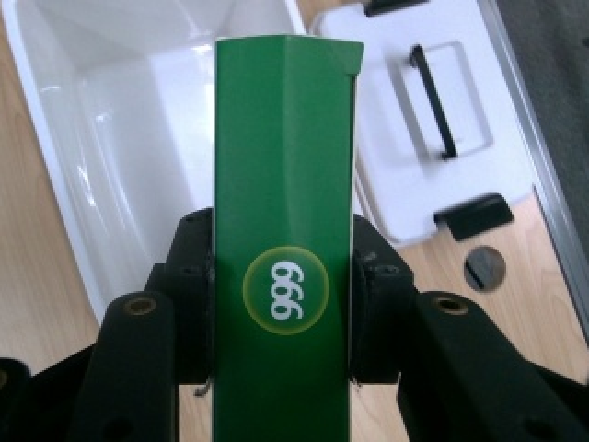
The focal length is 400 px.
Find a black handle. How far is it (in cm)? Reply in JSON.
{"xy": [418, 63], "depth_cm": 34.4}
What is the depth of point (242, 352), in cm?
8.3
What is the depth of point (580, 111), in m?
1.172
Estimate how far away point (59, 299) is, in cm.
35.6
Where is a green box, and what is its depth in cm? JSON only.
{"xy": [286, 76], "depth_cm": 8.0}
